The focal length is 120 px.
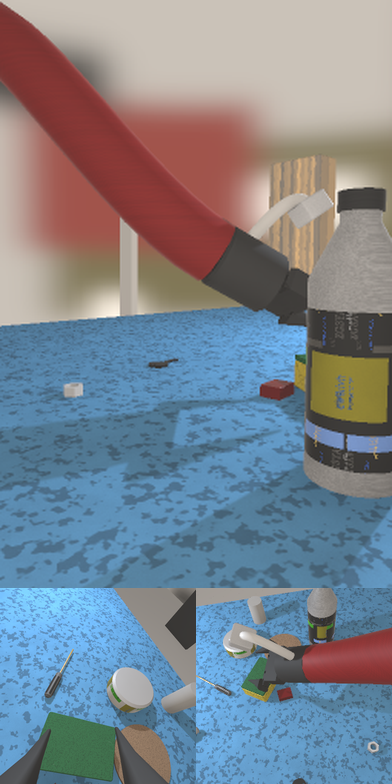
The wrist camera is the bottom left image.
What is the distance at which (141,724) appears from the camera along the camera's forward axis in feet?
0.708

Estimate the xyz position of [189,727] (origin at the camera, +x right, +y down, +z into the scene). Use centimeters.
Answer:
(19.2, 8.7, 25.4)

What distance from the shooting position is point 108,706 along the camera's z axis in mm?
218

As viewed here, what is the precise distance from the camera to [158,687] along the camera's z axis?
285 mm

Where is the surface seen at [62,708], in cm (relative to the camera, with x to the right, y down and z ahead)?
(-5.7, 3.7, 18.9)

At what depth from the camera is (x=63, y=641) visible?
261mm

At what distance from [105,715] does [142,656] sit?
20.4 centimetres

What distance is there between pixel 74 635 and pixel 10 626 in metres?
0.130

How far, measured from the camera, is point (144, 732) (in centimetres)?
21.1

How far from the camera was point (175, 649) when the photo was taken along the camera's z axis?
2219 mm

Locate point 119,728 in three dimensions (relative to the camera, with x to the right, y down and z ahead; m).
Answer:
(0.037, 0.074, 0.203)

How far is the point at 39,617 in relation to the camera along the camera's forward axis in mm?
273

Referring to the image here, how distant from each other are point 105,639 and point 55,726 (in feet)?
0.815

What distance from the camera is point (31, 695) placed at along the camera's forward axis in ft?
0.603

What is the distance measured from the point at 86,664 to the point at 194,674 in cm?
239.7

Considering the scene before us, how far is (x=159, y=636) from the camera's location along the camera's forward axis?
7.440ft
